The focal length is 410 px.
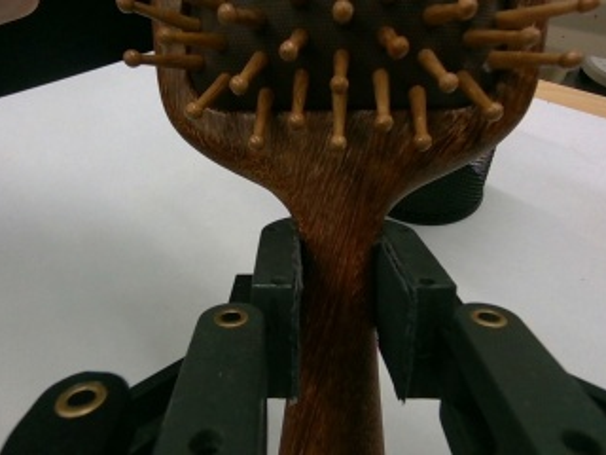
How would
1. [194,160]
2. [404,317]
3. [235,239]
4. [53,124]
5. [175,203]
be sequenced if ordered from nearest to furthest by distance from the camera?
[404,317] < [235,239] < [175,203] < [194,160] < [53,124]

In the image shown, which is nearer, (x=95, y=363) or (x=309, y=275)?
(x=309, y=275)

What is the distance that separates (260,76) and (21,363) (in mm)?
201

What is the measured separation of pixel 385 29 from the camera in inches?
2.79

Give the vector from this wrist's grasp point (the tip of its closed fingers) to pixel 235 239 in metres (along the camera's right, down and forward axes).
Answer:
(-0.050, -0.001, 0.147)

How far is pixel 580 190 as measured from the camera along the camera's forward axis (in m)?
0.286

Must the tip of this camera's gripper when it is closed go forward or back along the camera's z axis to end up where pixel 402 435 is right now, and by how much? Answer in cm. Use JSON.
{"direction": "forward", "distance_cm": 5.9}

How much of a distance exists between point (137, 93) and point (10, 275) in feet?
0.802

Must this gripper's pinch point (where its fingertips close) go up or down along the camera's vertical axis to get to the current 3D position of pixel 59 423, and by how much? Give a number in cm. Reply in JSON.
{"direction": "down", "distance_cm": 1.6}

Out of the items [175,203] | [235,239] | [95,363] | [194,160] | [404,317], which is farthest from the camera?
[194,160]

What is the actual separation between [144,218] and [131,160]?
7.9 centimetres

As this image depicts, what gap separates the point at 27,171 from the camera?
1.047 feet

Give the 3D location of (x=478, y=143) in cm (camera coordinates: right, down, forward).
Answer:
(3.3, -1.6, 7.8)

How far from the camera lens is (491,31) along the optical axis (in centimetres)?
7.0

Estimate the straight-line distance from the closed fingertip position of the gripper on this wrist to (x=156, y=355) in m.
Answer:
0.130

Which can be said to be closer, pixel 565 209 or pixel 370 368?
pixel 370 368

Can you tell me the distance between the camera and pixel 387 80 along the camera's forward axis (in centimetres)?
7.3

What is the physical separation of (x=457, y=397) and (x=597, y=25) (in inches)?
58.14

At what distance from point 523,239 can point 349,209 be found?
0.212 m

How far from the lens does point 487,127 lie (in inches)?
3.03

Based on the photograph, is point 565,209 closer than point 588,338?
No

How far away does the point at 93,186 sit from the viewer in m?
0.304

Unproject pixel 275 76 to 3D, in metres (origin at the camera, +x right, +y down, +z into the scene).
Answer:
(-0.005, -0.028, 0.077)

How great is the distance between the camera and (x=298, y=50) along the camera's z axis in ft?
0.235

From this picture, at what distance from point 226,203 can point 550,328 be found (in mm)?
206

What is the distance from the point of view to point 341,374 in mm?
86

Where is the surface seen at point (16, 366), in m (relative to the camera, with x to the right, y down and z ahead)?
(-0.139, 0.068, 0.196)
